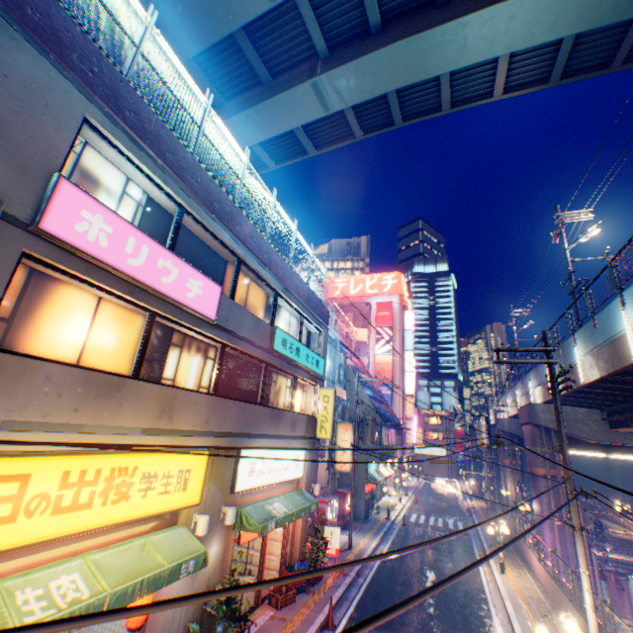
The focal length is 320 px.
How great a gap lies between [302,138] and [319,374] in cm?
1576

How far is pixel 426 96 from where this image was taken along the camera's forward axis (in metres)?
18.3

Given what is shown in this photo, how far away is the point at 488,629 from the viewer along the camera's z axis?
11.6 m

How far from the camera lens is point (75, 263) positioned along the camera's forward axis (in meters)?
5.75

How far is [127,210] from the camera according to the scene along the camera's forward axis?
24.4 ft

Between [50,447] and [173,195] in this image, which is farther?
[173,195]

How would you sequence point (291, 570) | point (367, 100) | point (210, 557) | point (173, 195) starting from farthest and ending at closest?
1. point (367, 100)
2. point (291, 570)
3. point (210, 557)
4. point (173, 195)

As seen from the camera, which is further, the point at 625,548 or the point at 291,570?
the point at 625,548

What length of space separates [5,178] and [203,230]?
4.84m

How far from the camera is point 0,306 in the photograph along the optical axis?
483cm

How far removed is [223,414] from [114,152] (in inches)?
281

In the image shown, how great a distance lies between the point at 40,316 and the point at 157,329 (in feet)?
8.44

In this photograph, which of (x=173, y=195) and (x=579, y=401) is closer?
(x=173, y=195)

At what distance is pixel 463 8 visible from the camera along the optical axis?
13633 millimetres

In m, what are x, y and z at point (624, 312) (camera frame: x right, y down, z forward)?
(11.15, -0.16, 11.45)

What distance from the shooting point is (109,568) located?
5871mm

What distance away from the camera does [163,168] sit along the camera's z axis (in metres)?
7.73

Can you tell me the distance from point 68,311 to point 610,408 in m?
26.8

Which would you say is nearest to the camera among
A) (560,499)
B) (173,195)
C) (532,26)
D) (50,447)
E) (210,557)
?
(50,447)

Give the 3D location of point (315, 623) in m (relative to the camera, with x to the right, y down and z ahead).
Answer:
(-0.05, 10.32, 10.63)

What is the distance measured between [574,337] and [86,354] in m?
20.0

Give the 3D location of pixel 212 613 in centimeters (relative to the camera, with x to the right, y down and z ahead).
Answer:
(-296, 844, 899)

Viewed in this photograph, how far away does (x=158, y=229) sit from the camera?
27.3 feet
